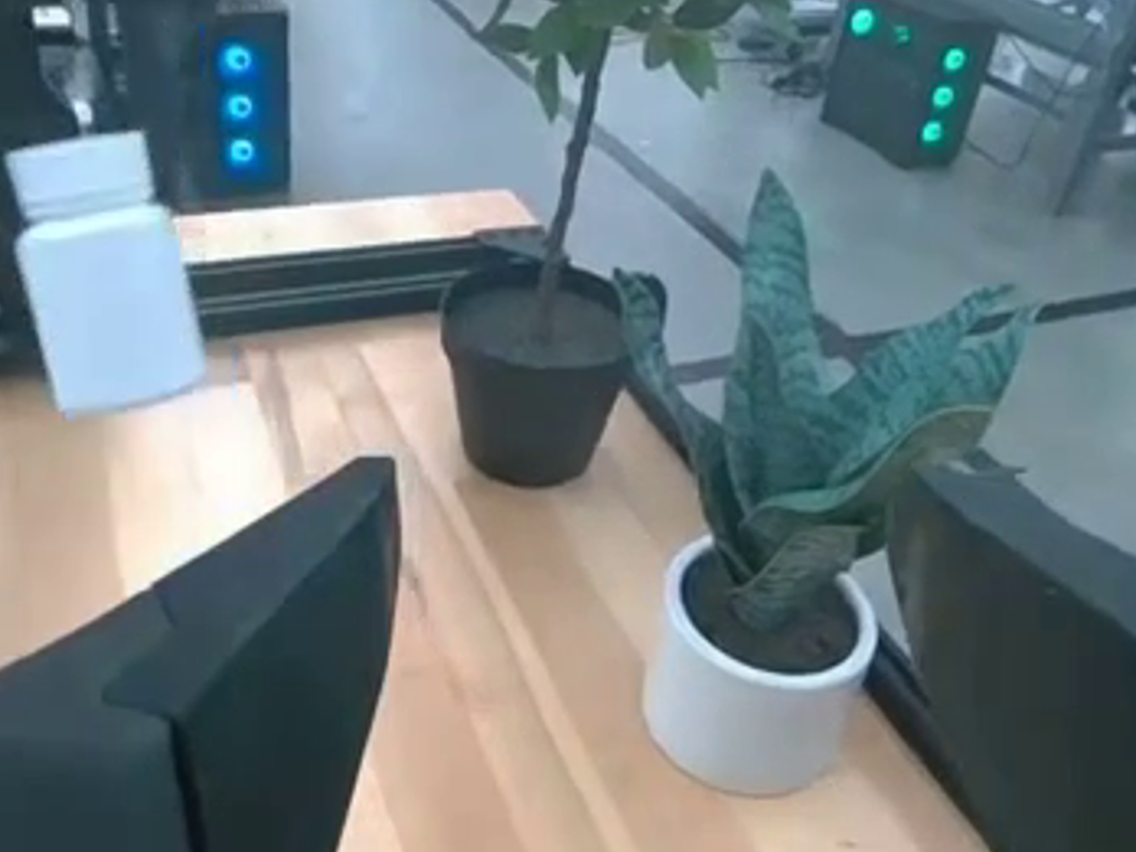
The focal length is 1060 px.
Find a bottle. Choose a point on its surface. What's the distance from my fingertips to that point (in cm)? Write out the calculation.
Where the fingertips would meet: pixel (646, 533), depth ≈ 10.9 cm
Bottle: pixel (99, 246), depth ≈ 26.8 cm
Forward = object depth - fingertip depth = 26.8 - 10.9 = 15.9 cm
Right of the fingertips ≈ -12.3 cm
Down from the fingertips ≈ -4.5 cm
Distance = √(forward² + right² + down²) = √(15.9² + (-12.3)² + (-4.5)²) = 20.6 cm
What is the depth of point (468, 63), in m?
3.910
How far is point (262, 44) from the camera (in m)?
2.606
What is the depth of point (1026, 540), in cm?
8.4
